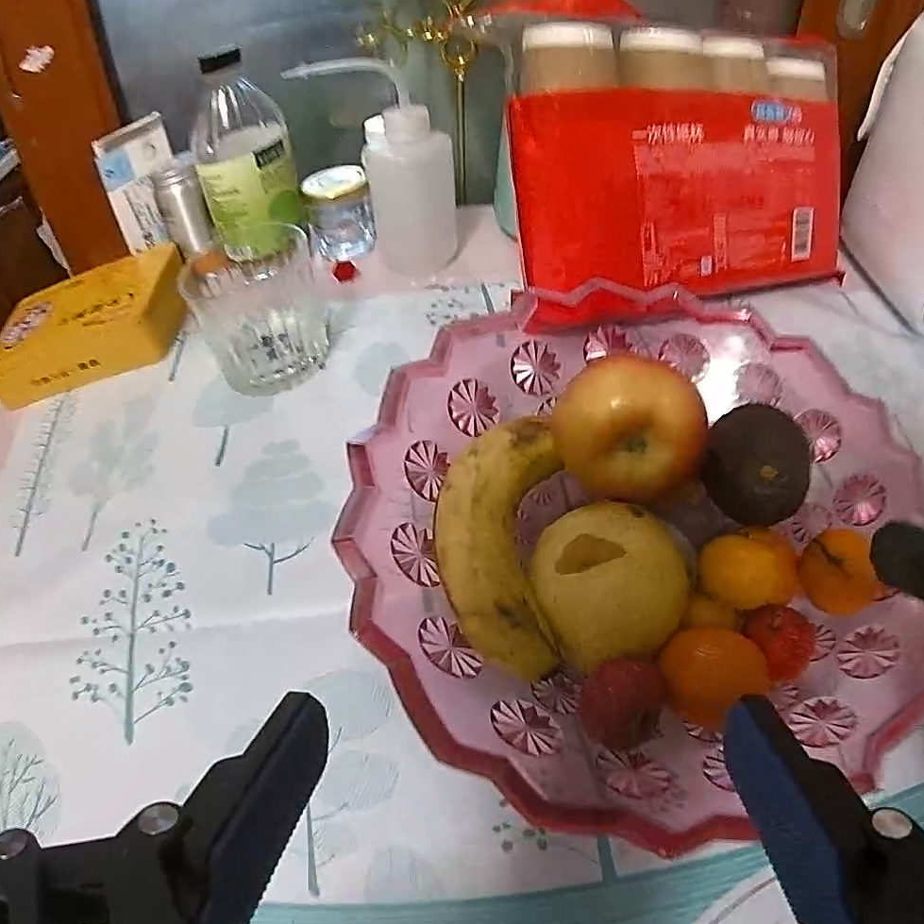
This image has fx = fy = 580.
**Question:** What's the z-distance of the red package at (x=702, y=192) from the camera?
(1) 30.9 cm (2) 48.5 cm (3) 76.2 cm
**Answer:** 1

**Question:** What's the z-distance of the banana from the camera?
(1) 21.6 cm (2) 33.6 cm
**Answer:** 1

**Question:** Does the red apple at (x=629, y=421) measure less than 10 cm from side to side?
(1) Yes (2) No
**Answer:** 1

